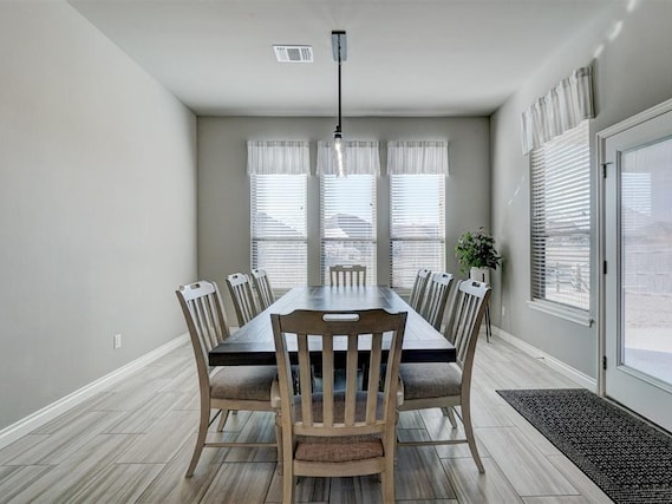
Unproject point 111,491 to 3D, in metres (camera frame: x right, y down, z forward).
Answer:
(-1.09, 1.17, 2.03)

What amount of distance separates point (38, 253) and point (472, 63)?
3955mm

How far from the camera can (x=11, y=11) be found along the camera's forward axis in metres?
2.58

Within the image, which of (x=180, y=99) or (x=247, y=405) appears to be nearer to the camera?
(x=247, y=405)

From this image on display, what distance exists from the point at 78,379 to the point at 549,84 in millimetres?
4844

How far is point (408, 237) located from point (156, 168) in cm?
321

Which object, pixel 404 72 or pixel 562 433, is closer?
pixel 562 433

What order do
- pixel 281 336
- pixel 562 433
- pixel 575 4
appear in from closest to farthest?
1. pixel 281 336
2. pixel 562 433
3. pixel 575 4

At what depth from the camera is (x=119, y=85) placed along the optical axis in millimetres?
3783

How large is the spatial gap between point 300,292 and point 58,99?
7.71 feet

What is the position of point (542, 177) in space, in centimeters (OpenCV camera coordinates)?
(215, -77, 416)

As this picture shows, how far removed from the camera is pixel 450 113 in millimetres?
5419

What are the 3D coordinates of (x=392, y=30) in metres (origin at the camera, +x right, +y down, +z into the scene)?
(0.47, -1.82, 3.32)

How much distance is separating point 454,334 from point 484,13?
7.98 feet

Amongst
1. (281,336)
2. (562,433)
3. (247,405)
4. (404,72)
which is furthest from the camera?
(404,72)

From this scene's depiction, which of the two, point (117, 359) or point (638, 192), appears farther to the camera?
point (117, 359)

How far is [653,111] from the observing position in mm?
2528

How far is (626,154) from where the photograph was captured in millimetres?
2846

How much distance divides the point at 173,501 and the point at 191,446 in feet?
1.81

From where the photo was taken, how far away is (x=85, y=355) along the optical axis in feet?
10.7

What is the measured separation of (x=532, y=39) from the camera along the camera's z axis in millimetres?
3476

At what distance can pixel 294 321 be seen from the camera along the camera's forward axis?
4.80ft

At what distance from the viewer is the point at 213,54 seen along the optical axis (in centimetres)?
381
